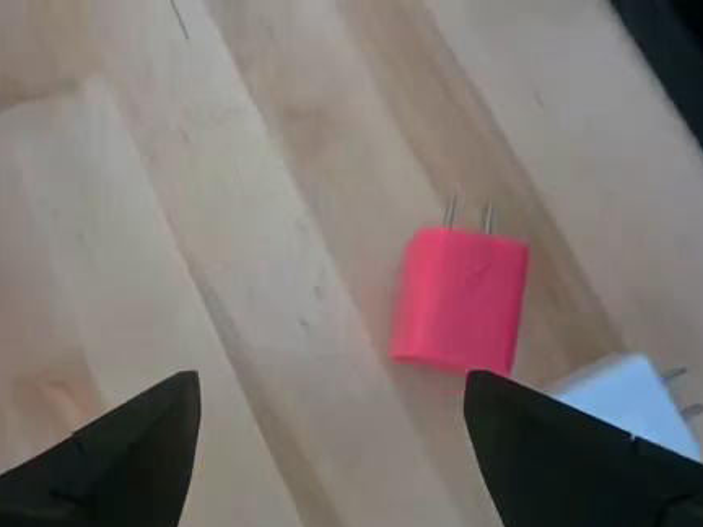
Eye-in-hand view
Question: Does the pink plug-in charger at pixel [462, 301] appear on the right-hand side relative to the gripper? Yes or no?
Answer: Yes

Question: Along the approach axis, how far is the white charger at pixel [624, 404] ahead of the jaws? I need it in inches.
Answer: 1.3 in

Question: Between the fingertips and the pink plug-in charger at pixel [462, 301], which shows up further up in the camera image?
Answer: The pink plug-in charger at pixel [462, 301]

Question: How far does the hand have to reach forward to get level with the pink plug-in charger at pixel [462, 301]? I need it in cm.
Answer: 3.9 cm

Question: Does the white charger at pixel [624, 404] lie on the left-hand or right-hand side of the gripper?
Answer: Right

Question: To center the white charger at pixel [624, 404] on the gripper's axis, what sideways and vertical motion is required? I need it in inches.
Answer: 3.4 in to the right; 1.0 in down

